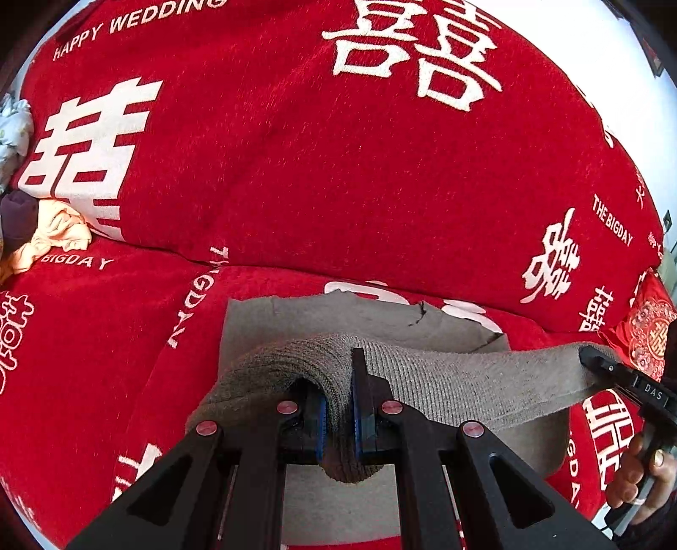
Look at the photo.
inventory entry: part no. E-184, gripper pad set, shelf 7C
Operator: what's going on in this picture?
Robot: black grippers are handling a grey knit garment on top of a big patterned red cover, with a person's hand holding a black device at the right.
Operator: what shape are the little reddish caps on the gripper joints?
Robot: round
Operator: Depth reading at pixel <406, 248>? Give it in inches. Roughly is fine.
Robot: Looks like 14 inches.
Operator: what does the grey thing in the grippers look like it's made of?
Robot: ribbed knit fabric
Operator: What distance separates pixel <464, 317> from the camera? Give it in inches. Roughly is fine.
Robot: It's about 16 inches away.
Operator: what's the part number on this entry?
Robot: the part number is E-184.
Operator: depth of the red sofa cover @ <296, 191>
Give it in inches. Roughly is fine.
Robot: That's 12 inches.
